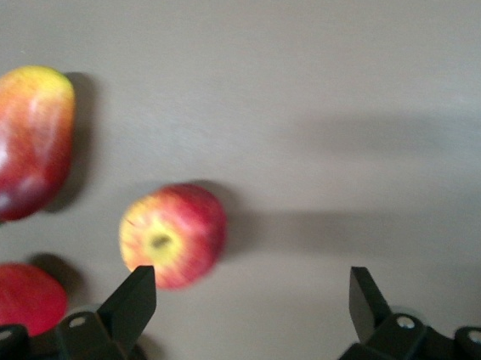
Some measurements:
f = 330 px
Approach-axis distance from fingertips to the apple seen at (173, 235), please.
A) 3 in B) 5 in C) 8 in D) 2 in
D
Approach-axis distance from fingertips to the mango seen at (30, 141), please.
A) 19 in B) 10 in C) 3 in D) 5 in
C
Operator question: how far should I jog the arm left/right and up/down to center on the mango seen at (30, 141)?
A) right: 6 in, up: 3 in B) left: 6 in, up: 3 in C) right: 6 in, down: 3 in D) left: 6 in, down: 3 in
B
Going by the picture from the wrist, should the gripper shift up or shift down to point at the apple seen at (173, 235)?
A) down B) up
B
The apple seen at (173, 235), left or right of the fingertips, and how much?
A) right: 2 in B) left: 2 in
B
